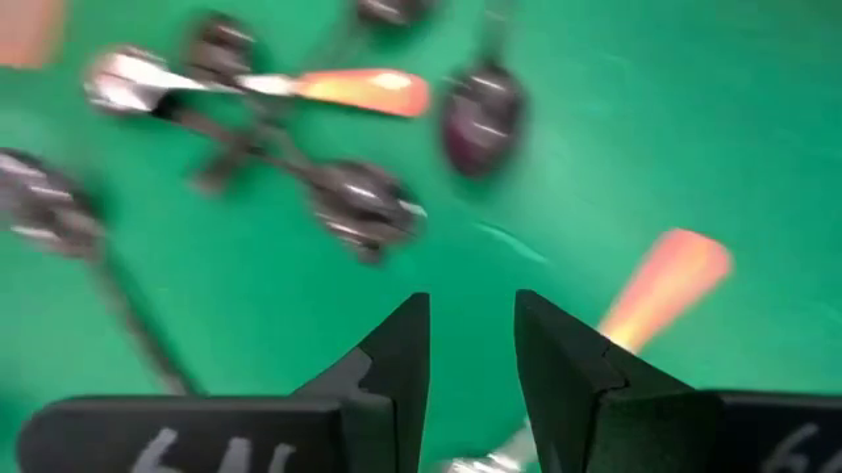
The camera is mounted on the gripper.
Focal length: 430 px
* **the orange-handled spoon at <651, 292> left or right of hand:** right
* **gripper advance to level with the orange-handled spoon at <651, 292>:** 3 inches
